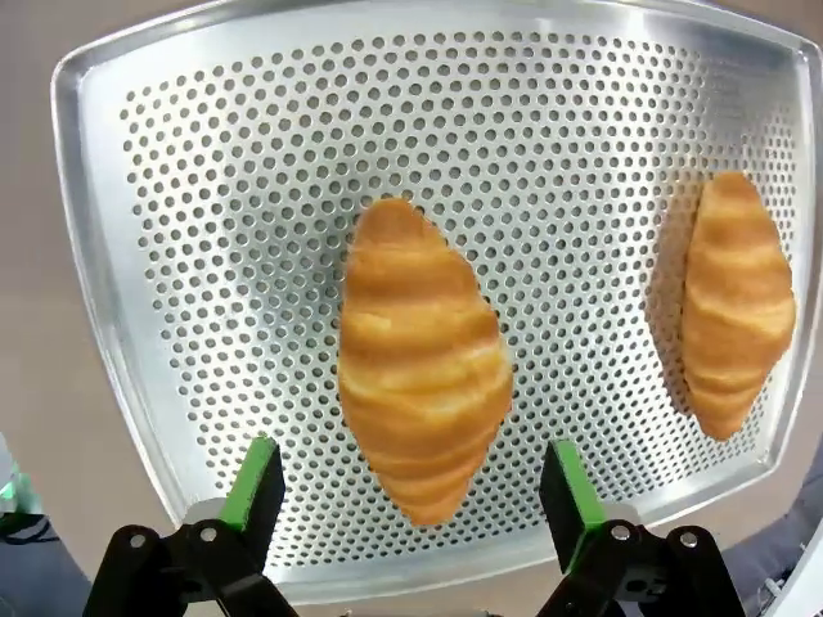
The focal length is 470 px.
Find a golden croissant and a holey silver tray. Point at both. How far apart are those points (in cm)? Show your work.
Golden croissant: at (425, 369), depth ≈ 15.9 cm
Holey silver tray: at (229, 131), depth ≈ 16.4 cm
Offset in the image plane ≈ 11.9 cm
Depth offset = 16.4 - 15.9 = 0.5 cm
Total distance = sqrt(offset in the image plane^2 + depth offset^2) = sqrt(11.9^2 + 0.5^2) = 11.9 cm
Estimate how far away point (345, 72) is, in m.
0.16
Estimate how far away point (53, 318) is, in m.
0.18
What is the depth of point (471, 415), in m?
0.17
